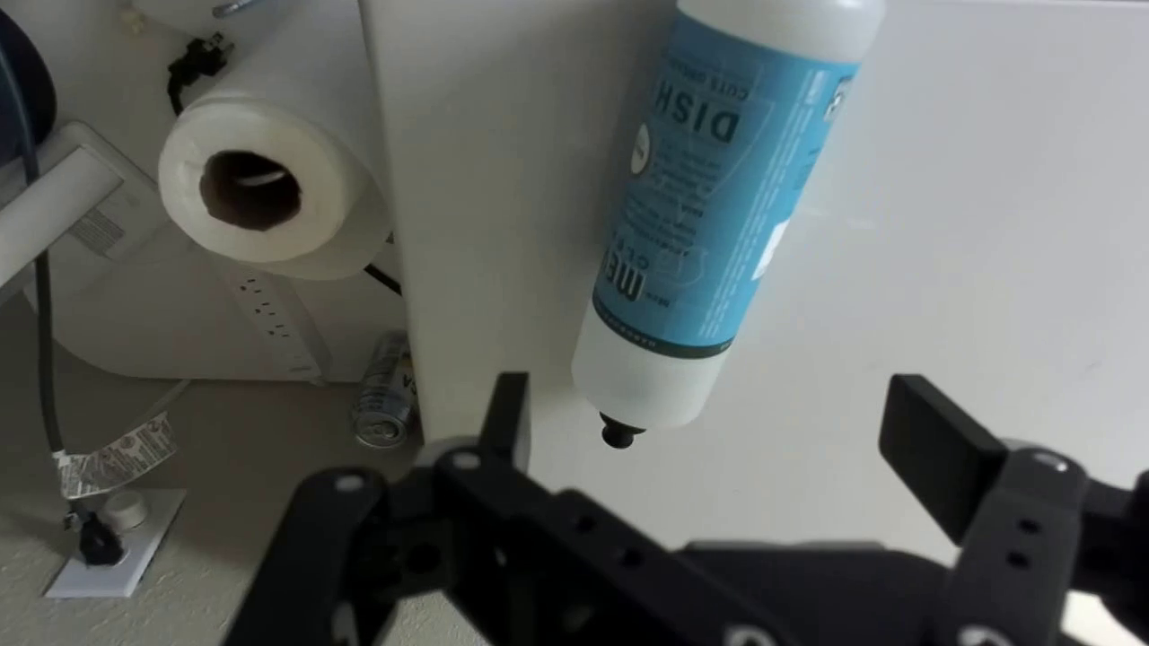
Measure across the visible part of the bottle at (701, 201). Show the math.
True size ≈ 5.8 cm
Edges: (631, 169), (781, 238)
Apparent size = √((781 - 631)² + (238 - 169)²) = 165 px
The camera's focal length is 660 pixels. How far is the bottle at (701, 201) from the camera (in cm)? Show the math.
Depth = focal length × true size / apparent size = 660 × 5.8 / 165 = 23.2 cm
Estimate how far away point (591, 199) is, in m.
0.279
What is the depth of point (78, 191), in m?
0.457
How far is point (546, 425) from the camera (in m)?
0.363
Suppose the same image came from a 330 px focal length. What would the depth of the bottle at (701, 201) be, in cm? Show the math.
Depth = focal length × true size / apparent size = 330 × 5.8 / 165 = 11.6 cm
